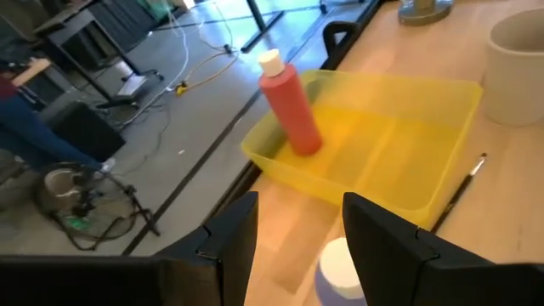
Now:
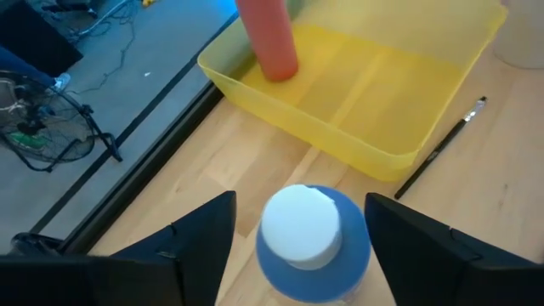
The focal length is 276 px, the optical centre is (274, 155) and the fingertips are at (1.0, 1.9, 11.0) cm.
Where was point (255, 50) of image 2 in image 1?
[285, 132]
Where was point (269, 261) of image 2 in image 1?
[324, 290]
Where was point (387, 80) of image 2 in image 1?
[398, 146]
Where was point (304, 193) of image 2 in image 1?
[343, 243]
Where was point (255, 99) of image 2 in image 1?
[289, 173]
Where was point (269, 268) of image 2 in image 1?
[325, 299]
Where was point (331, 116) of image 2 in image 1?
[354, 182]
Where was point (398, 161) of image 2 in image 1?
[415, 215]
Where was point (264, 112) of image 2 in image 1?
[297, 183]
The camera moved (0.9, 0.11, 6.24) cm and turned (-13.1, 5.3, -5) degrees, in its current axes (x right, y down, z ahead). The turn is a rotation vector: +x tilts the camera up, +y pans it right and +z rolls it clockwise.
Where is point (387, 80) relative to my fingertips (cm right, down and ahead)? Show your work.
Match in image 1: (398, 146)
Lens distortion: small
Corrected for the turn = (398, 146) rotated by (13.1, -5.3, 5) degrees = (375, 93)
Disparity in y = 93 − 80 = 13 px
Pixels from centre = 93 − 155 = -62 px
Depth = (focal length × move down − pixels from centre × move ahead) ÷ disparity = (276 × 0.11 − (-62) × 6.24) ÷ 13 = (30.36 − (-386.88)) ÷ 13 = 417.24 ÷ 13 = 32.1 cm
Right of the camera = (x − centre x) × depth ÷ focal length = (387 − 274) × 32.1 ÷ 276 = 13.1 cm
Down from the camera = (y − centre y) × depth ÷ focal length = (80 − 155) × 32.1 ÷ 276 = -8.7 cm
From the fingertips = (right, down, depth) − fingertips = (13.1, -8.7, 32.1) − (1.0, 1.9, 11.0) = (12.1, -10.6, 21.1) cm
Between the fingers? no
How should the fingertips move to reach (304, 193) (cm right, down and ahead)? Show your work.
Match in image 1: (343, 243)
Lens distortion: small
Corrected for the turn = (343, 243) rotated by (13.1, -5.3, 5) degrees = (309, 180)
Disparity in y = 180 − 193 = -13 px
Pixels from centre = 180 − 155 = 25 px
Depth = (focal length × move down − pixels from centre × move ahead) ÷ disparity = (276 × 0.11 − 25 × 6.24) ÷ (-13) = (30.36 − 156) ÷ (-13) = -125.64 ÷ (-13) = 9.7 cm
Right of the camera = (x − centre x) × depth ÷ focal length = (304 − 274) × 9.7 ÷ 276 = 1.1 cm
Down from the camera = (y − centre y) × depth ÷ focal length = (193 − 155) × 9.7 ÷ 276 = 1.3 cm
From the fingertips = (right, down, depth) − fingertips = (1.1, 1.3, 9.7) − (1.0, 1.9, 11.0) = (0.1, -0.6, -1.3) cm
Between the fingers? yes
